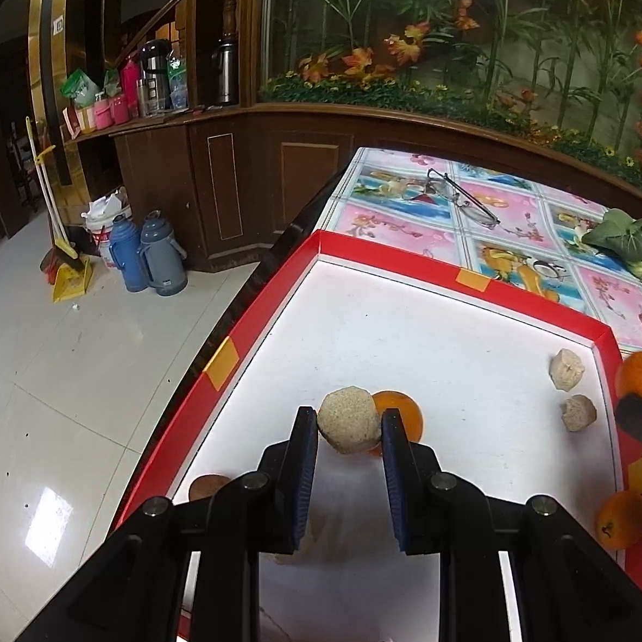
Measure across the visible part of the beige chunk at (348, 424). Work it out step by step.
Physical size ≈ 2.4 cm
Edges: (340, 389), (355, 452)
Size in pixels = sqrt((355 - 340)^2 + (452 - 389)^2) = 65 px
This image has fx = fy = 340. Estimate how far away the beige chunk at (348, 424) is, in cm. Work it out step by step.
Distance from the camera = focal length * physical size / size in pixels = 340 * 2.4 / 65 = 12.6 cm
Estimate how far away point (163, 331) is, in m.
1.154
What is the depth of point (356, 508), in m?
0.135
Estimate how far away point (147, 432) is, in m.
0.872
